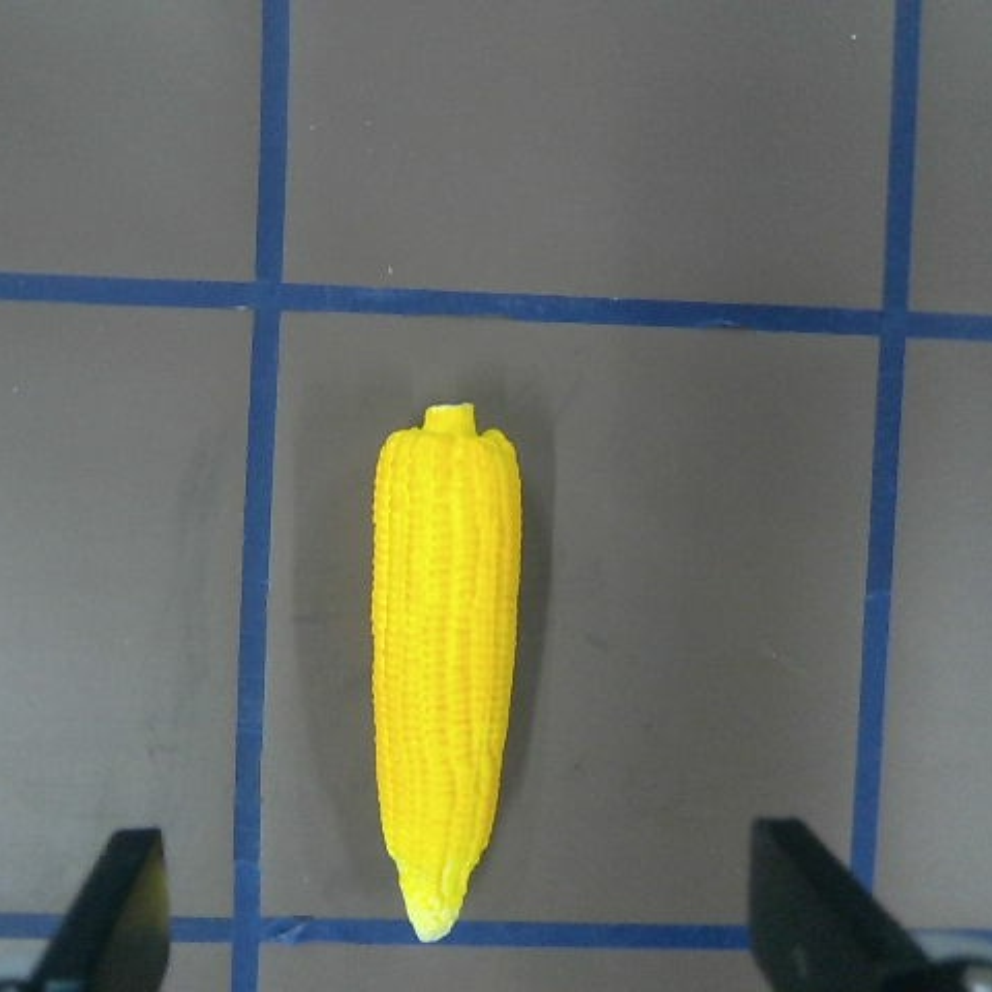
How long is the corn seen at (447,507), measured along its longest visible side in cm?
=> 18.7 cm
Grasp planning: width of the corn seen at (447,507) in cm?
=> 4.7 cm
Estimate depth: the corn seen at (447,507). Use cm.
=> 31.5 cm
